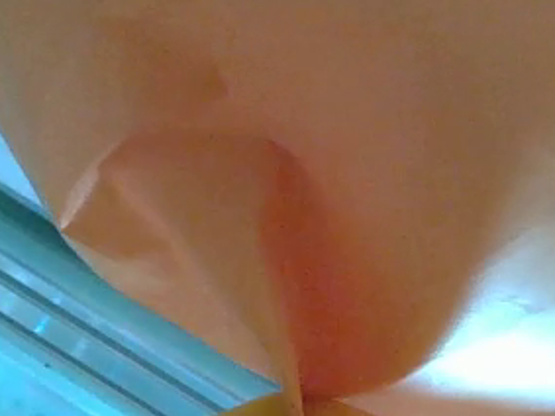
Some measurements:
Operator: ok so the spot at pixel column 414, row 197 and the spot at pixel column 463, row 415, which one is further away from the camera in this shot
Robot: the spot at pixel column 463, row 415
Operator: closest to cam between the spot at pixel column 269, row 224 and the spot at pixel column 493, row 99?
Robot: the spot at pixel column 493, row 99
Operator: If you measured straight from the spot at pixel column 173, row 34 to the spot at pixel column 414, row 197 with a ruler, what would you get (m)?
Robot: approximately 0.05 m
Operator: Length of the straight line joining the spot at pixel column 269, row 224 and the spot at pixel column 165, row 12 (m)?
Robot: approximately 0.04 m
Operator: Based on this photo, what's the distance between the spot at pixel column 463, row 415 and the spot at pixel column 338, row 234 (m)?
Robot: approximately 0.05 m
